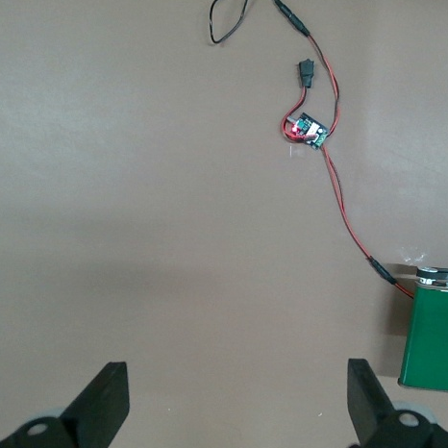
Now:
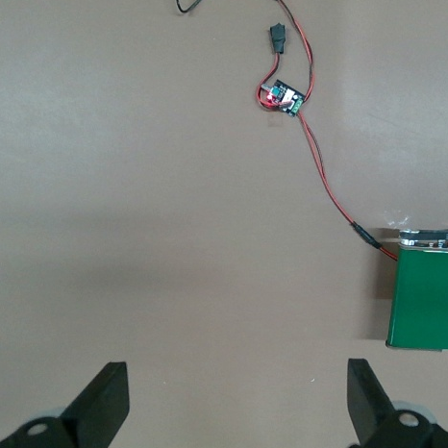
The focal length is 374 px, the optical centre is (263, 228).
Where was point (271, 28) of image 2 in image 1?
[300, 63]
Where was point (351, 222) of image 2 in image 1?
[368, 256]
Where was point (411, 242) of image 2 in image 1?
[429, 281]
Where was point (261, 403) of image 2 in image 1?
[267, 435]
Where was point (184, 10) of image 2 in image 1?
[216, 40]
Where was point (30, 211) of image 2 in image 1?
[47, 227]
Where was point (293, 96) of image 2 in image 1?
[318, 130]
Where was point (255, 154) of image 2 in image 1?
[276, 184]
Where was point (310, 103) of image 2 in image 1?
[333, 137]
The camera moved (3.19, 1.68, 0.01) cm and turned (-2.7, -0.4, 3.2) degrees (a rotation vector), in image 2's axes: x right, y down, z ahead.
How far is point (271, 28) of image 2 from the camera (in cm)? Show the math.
In image 1: (300, 63)
Lens distortion: small
With the camera's turn undone = (300, 63) rotated by (2.7, 0.4, -3.2) degrees = (294, 39)
Shift in x = 294 - 271 = 23 px
Pixels from centre = 294 - 263 = 31 px
Depth = (focal length × move right - pixels from centre × move ahead) / shift = (374 × 3.19 - 31 × 0.01) / 23 = (1193.06 - 0.31) / 23 = 1192.75 / 23 = 51.9 cm
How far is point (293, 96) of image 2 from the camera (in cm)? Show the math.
In image 1: (318, 130)
Lens distortion: small
With the camera's turn undone = (318, 130) rotated by (2.7, 0.4, -3.2) degrees = (315, 108)
Shift in x = 315 - 293 = 22 px
Pixels from centre = 315 - 263 = 52 px
Depth = (focal length × move right - pixels from centre × move ahead) / shift = (374 × 3.19 - 52 × 0.01) / 22 = (1193.06 - 0.52) / 22 = 1192.54 / 22 = 54.2 cm
